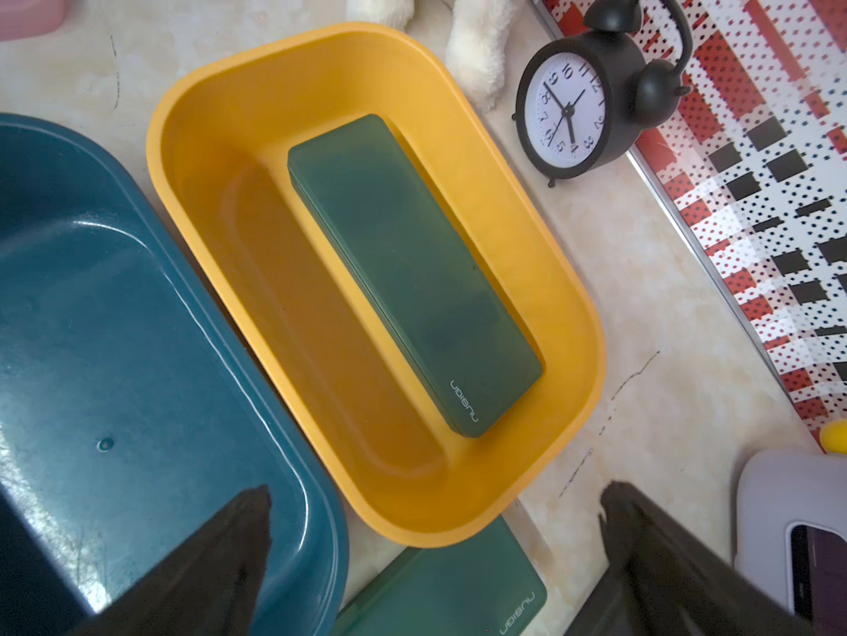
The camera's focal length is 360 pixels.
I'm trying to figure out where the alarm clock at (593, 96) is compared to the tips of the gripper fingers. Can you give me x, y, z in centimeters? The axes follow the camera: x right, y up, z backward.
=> (11.0, 18.9, -14.9)
